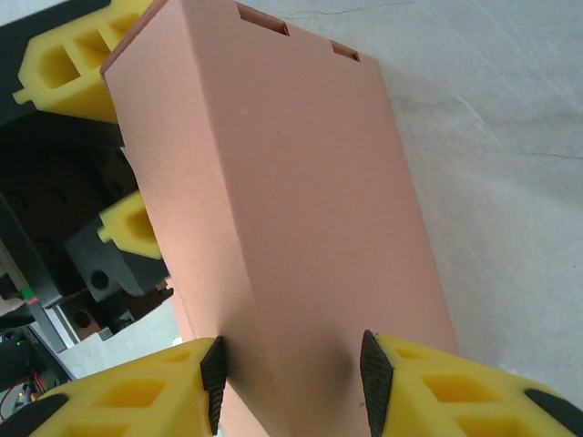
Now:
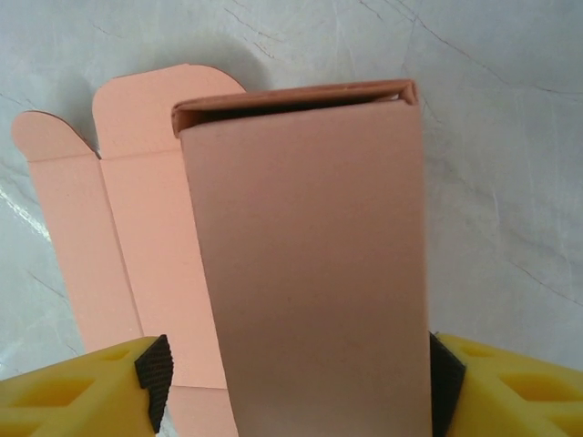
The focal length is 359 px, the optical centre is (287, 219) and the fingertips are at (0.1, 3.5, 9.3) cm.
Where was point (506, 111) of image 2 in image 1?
[422, 21]
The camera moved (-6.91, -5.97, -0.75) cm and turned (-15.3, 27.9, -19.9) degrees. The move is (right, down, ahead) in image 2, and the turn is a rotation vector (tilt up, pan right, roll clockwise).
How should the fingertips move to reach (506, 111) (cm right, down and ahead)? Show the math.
Match in image 1: (422, 21)
Lens distortion: small
With the camera's turn undone = (422, 21) rotated by (15.3, -27.9, 19.9) degrees = (331, -59)
Shift in x = 331 - 506 = -175 px
Pixels from centre = 331 - 287 = 44 px
Depth = (focal length · move right - pixels from centre · move ahead) / shift = (359 · (-6.91) - 44 · (-0.75)) / (-175) = (-2480.69 - (-33)) / (-175) = -2447.69 / (-175) = 14.0 cm
Right of the camera = (x - centre x) · depth / focal length = (506 - 287) · 14.0 / 359 = 8.5 cm
Down from the camera = (y - centre y) · depth / focal length = (111 - 219) · 14.0 / 359 = -4.2 cm
From the fingertips = (right, down, depth) - fingertips = (8.5, -4.2, 14.0) - (0.1, 3.5, 9.3) = (8.4, -7.7, 4.7) cm
If I closed now, would that point be between the fingertips? no
